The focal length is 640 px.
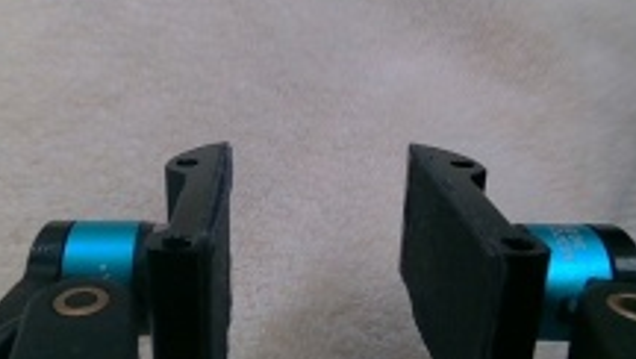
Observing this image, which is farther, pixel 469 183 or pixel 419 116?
pixel 419 116

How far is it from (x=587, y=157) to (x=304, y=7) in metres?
0.091

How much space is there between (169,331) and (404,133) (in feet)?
0.377

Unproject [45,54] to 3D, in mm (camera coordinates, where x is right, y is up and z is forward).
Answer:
(-74, 34, 167)

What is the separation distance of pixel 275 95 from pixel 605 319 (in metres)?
0.119

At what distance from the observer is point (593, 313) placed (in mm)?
71

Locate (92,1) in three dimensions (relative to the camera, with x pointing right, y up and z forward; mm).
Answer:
(-66, 52, 179)

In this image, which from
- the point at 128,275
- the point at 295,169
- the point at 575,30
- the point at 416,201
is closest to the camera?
the point at 128,275

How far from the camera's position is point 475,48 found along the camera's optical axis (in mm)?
199

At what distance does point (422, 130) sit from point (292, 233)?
0.049 metres

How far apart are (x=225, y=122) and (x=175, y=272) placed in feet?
0.325

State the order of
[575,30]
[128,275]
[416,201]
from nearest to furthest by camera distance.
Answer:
[128,275], [416,201], [575,30]

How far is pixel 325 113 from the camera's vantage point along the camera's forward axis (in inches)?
6.90

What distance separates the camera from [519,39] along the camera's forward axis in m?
0.204

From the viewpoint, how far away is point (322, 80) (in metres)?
0.181

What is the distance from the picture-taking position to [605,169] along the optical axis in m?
0.183

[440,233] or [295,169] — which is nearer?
[440,233]

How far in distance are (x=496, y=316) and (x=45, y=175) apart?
0.376 ft

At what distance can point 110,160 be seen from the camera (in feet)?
0.509

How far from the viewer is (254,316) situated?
0.143 meters

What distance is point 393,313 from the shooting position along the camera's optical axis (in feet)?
0.494

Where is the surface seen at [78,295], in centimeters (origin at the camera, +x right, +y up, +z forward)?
(-2.6, -1.3, 6.8)

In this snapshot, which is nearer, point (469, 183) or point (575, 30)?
point (469, 183)
